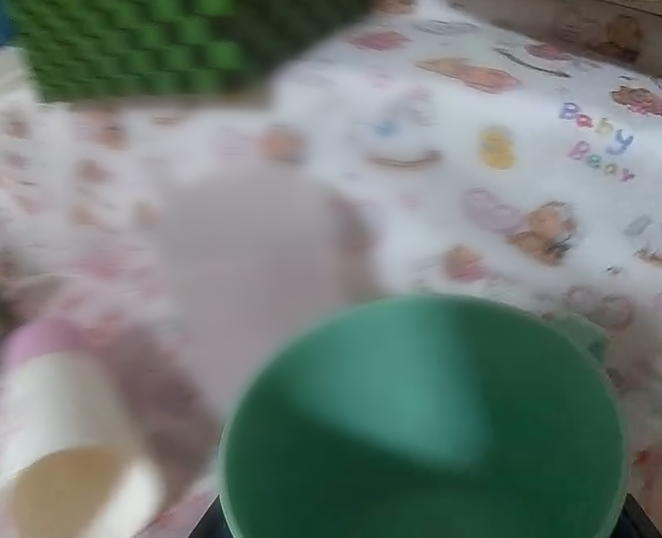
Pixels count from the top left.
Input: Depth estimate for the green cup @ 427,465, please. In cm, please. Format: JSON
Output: {"result_cm": 13.0}
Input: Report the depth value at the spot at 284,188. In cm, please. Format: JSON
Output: {"result_cm": 22.4}
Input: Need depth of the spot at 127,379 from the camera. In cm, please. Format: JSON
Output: {"result_cm": 28.4}
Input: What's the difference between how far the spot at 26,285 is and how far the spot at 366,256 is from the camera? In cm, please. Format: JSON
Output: {"result_cm": 12.2}
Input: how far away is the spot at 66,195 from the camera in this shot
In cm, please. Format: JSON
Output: {"result_cm": 36.3}
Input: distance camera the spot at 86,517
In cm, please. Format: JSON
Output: {"result_cm": 21.0}
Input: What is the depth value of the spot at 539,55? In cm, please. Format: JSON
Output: {"result_cm": 21.5}
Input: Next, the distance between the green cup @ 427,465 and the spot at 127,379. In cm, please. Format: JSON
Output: {"result_cm": 22.0}
